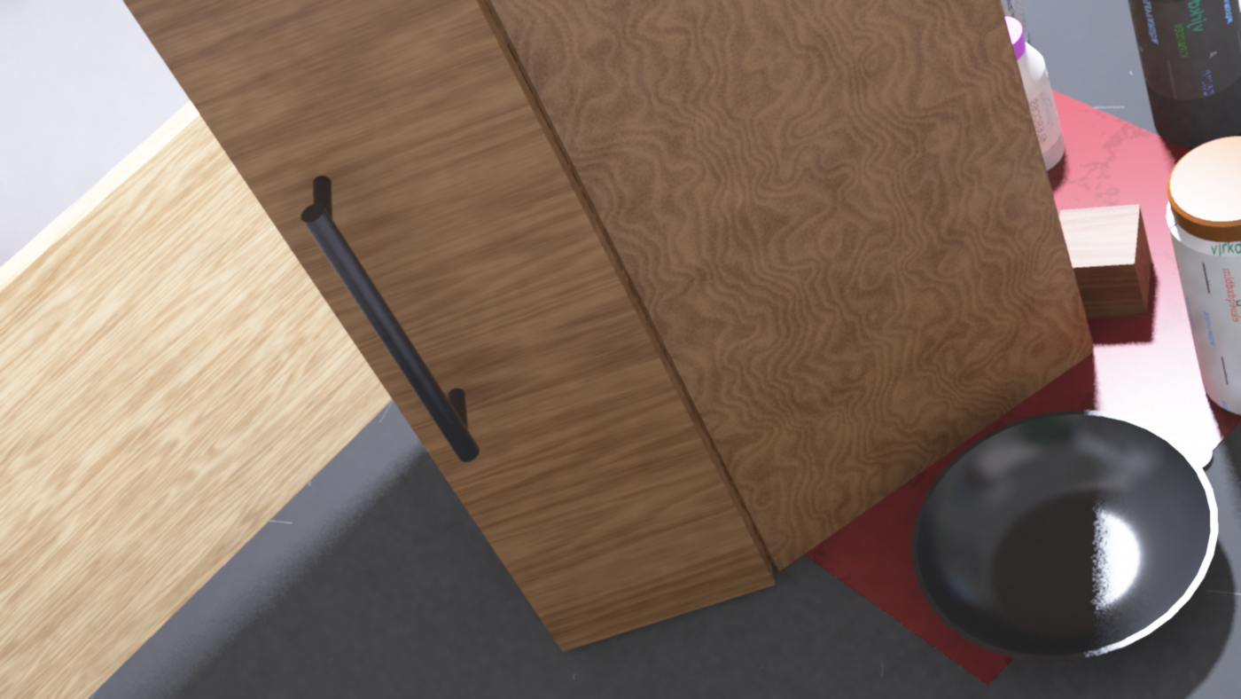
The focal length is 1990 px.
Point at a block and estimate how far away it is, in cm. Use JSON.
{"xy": [1109, 259], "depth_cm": 110.0}
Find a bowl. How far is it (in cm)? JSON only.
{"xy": [1064, 535], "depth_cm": 104.3}
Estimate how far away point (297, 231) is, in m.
0.867
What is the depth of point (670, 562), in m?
1.063
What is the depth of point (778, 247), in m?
0.959
